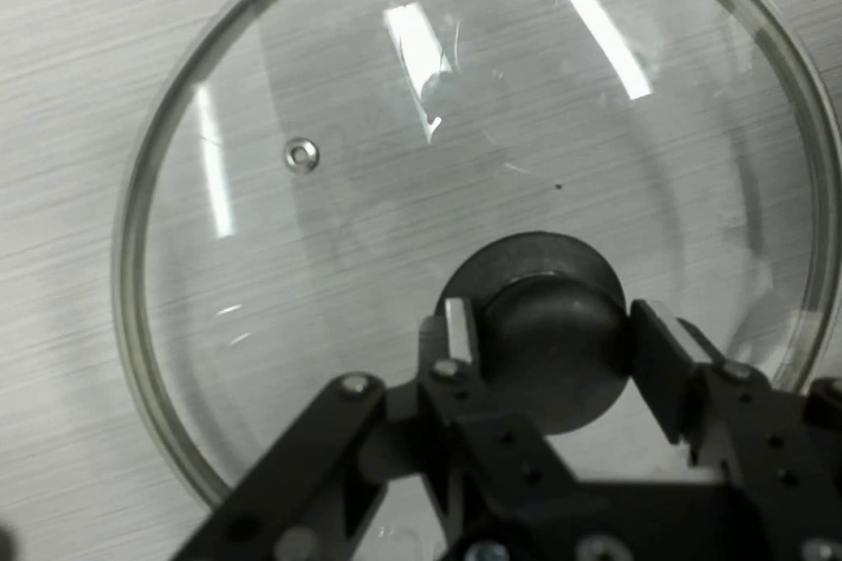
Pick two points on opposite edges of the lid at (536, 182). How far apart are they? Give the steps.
Physical span ≈ 24.3 cm
Edge pixels: (115, 265), (834, 124)
Apparent span = √((834 − 115)² + (265 − 124)²) = 733 px
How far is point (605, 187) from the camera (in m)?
0.25
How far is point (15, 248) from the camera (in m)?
0.23
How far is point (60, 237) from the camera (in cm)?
23.3
